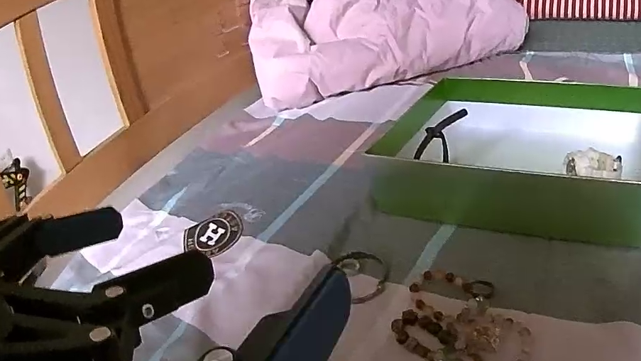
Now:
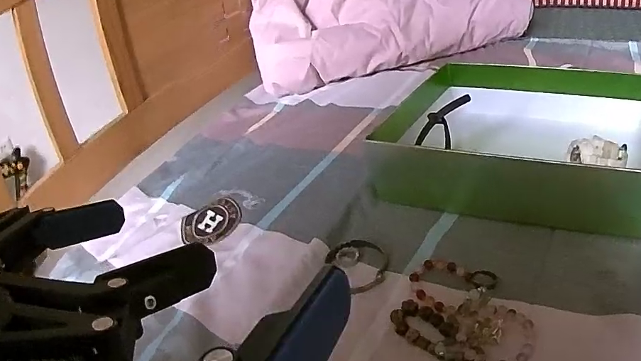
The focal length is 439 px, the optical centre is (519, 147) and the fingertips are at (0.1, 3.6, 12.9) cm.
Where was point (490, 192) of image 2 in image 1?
[487, 204]
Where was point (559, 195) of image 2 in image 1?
[554, 206]
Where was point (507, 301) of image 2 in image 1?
[504, 310]
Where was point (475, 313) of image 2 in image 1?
[474, 321]
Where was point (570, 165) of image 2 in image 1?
[565, 177]
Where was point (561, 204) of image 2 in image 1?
[557, 215]
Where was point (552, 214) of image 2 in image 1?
[549, 225]
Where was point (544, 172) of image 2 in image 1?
[540, 184]
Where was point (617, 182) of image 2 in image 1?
[611, 194]
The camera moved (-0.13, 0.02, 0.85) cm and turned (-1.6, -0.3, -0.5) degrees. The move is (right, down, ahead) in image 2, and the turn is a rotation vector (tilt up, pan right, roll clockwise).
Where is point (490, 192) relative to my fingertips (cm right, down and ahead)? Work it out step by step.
Same point in image 1: (487, 204)
Lens distortion: small
Corrected for the turn = (487, 204) rotated by (1.6, 0.3, 0.5) degrees = (489, 191)
Parallax in x = 489 - 490 = -1 px, too small to triangulate
Depth by eye ≈ 38.8 cm
Right of the camera = (x - centre x) * depth / focal length = (490 - 519) * 38.8 / 439 = -2.6 cm
Down from the camera = (y - centre y) * depth / focal length = (192 - 147) * 38.8 / 439 = 4.0 cm
Offset = (right, down, depth) - fingertips = (-2.6, 4.0, 38.8) - (0.1, 3.6, 12.9) = (-2.7, 0.4, 25.9) cm
Between the fingers? no
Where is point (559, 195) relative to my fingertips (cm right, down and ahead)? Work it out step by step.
Same point in image 1: (554, 206)
Lens distortion: small
Corrected for the turn = (554, 206) rotated by (1.6, 0.3, 0.5) degrees = (556, 194)
Parallax in x = 556 - 559 = -3 px, too small to triangulate
Depth by eye ≈ 36.8 cm
Right of the camera = (x - centre x) * depth / focal length = (559 - 519) * 36.8 / 439 = 3.4 cm
Down from the camera = (y - centre y) * depth / focal length = (195 - 147) * 36.8 / 439 = 4.0 cm
Offset = (right, down, depth) - fingertips = (3.4, 4.0, 36.8) - (0.1, 3.6, 12.9) = (3.3, 0.4, 23.9) cm
Between the fingers? no
